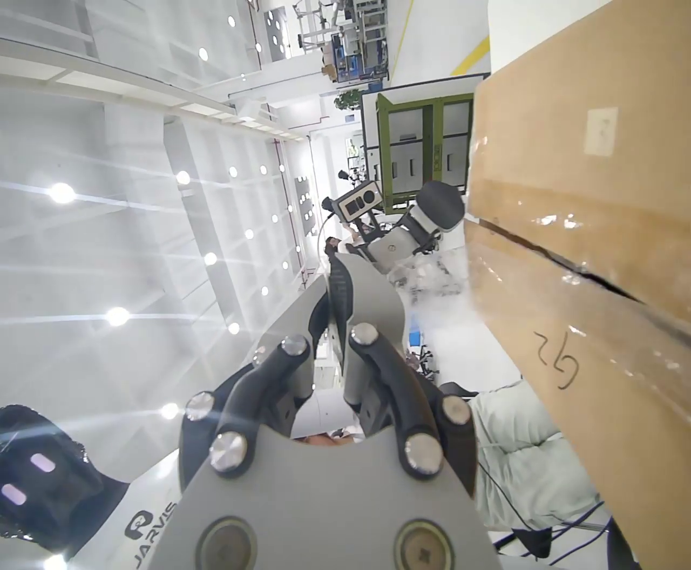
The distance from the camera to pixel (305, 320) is 0.095 metres.
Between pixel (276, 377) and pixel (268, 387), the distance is 0.004 metres.
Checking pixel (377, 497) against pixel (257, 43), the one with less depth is pixel (377, 497).
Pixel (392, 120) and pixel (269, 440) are 1.916 metres apart.
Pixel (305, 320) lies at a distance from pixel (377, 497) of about 0.057 metres.
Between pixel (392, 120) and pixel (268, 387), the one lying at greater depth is pixel (392, 120).
